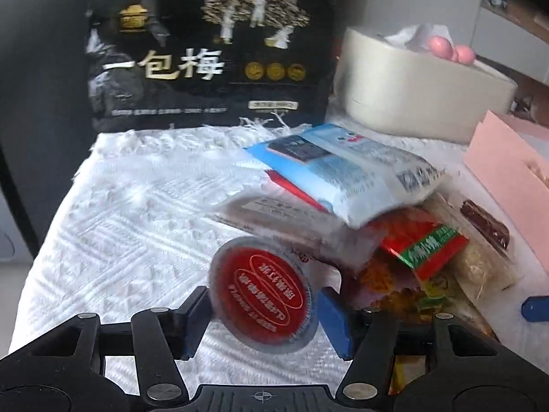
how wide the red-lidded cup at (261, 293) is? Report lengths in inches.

The red-lidded cup at (261, 293): about 1.7 inches.

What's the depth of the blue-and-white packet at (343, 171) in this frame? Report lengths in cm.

20.5 centimetres or so.

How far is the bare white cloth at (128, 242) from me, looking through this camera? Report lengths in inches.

About 7.3 inches from the camera.

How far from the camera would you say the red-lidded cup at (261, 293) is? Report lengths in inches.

About 5.2 inches from the camera.

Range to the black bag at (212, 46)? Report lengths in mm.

I'd say 268 millimetres.

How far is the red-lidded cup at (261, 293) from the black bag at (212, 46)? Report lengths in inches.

Estimated: 9.1 inches.

